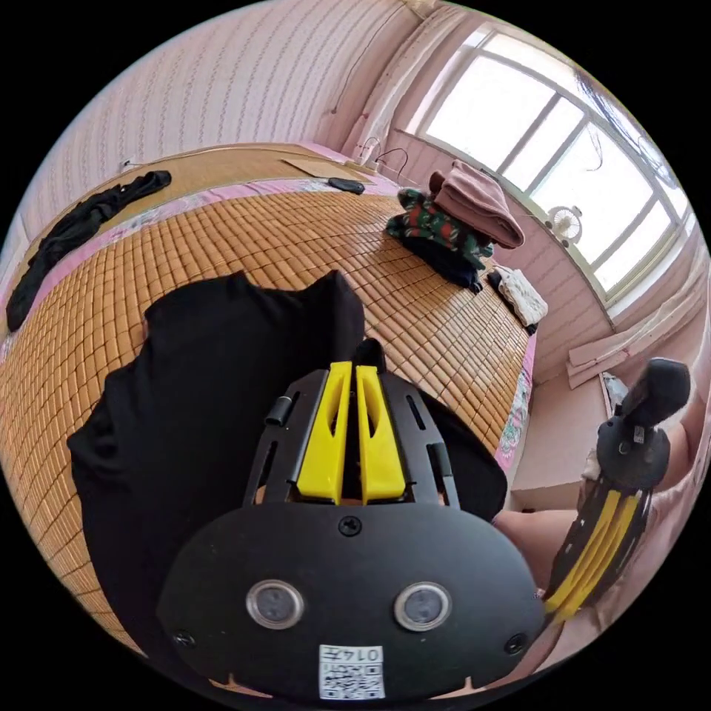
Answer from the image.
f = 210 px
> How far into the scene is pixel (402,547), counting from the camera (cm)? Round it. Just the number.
4
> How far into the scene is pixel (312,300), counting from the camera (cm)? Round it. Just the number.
30
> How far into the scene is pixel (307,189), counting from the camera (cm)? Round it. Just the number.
55
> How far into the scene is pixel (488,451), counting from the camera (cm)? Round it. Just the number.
30
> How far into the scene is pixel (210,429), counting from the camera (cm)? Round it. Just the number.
18
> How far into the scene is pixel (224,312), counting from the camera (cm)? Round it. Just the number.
25
